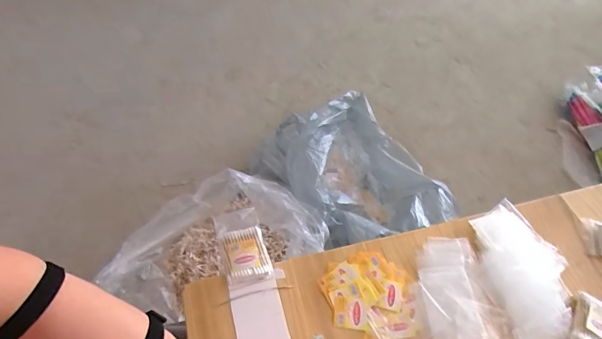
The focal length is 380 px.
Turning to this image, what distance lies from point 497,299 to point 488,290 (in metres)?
0.014

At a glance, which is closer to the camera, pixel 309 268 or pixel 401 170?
pixel 309 268

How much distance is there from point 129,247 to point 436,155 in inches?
40.29

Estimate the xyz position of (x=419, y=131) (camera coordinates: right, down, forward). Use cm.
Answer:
(44.4, -14.2, 140.8)

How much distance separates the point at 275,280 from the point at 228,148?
3.119ft

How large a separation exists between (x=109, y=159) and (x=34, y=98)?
11.35 inches

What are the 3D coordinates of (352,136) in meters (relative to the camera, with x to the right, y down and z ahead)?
(0.173, -0.110, 1.275)

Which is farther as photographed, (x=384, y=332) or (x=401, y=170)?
(x=401, y=170)

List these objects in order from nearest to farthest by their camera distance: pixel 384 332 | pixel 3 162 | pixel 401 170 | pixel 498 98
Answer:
pixel 384 332, pixel 401 170, pixel 3 162, pixel 498 98

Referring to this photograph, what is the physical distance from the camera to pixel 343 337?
18.54 inches

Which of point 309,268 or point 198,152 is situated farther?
point 198,152

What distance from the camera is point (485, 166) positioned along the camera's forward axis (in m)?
1.303

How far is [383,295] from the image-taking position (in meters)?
0.489

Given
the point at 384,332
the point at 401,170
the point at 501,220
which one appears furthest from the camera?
the point at 401,170

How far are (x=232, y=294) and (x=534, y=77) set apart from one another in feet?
5.598

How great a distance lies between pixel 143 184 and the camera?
1257 mm

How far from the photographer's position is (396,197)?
1.108 metres

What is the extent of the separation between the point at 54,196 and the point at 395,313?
117.6 cm

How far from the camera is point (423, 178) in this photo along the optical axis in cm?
103.4

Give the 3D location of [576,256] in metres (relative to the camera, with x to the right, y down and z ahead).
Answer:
(0.411, 0.130, 0.563)

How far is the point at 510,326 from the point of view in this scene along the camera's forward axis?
469mm

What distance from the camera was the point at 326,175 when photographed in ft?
3.796

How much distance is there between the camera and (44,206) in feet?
3.946
